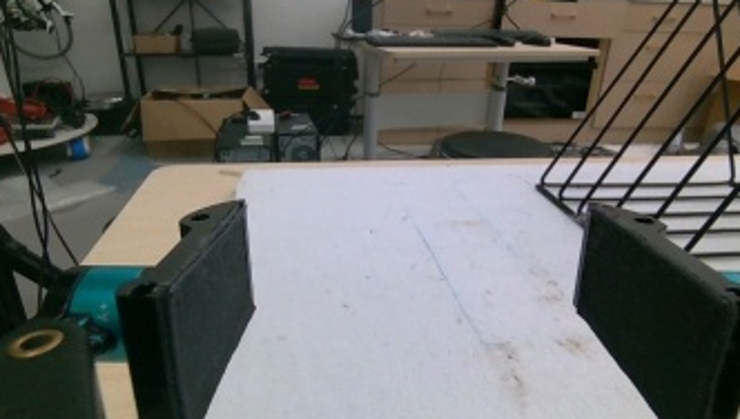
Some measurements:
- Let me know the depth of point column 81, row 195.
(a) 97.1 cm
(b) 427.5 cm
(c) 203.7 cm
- c
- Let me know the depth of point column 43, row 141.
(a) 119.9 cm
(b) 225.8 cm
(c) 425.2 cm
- b
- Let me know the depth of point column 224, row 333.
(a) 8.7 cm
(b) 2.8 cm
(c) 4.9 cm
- a
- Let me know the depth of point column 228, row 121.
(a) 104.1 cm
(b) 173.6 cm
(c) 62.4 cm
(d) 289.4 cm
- b
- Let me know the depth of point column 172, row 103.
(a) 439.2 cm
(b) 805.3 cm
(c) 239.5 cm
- c
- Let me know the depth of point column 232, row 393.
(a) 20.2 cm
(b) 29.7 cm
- a
